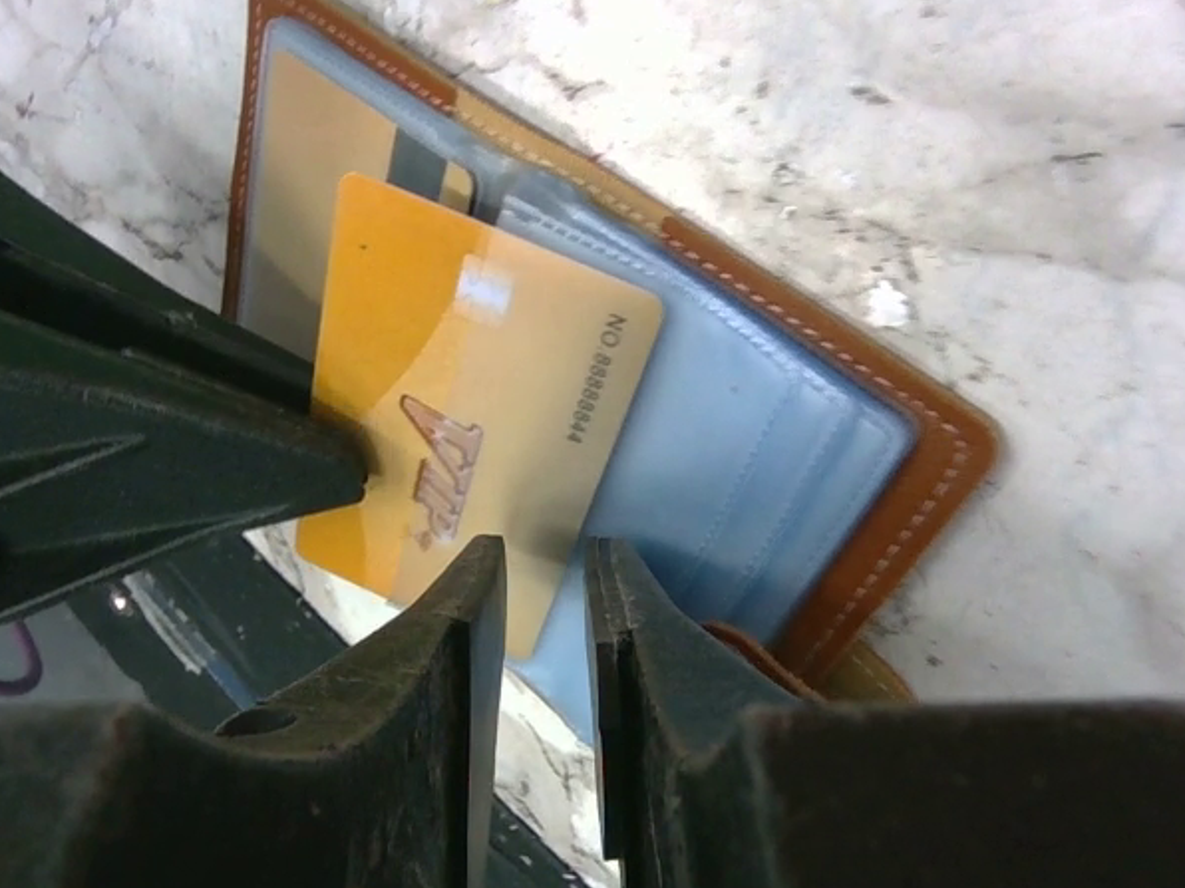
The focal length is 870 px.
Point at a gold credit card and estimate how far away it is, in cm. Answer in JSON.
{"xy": [486, 340], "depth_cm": 14.2}
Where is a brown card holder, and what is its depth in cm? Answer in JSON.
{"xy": [949, 461], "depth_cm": 11.4}
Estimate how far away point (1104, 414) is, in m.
0.10
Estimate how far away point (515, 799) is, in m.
0.20
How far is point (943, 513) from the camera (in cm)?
11.7
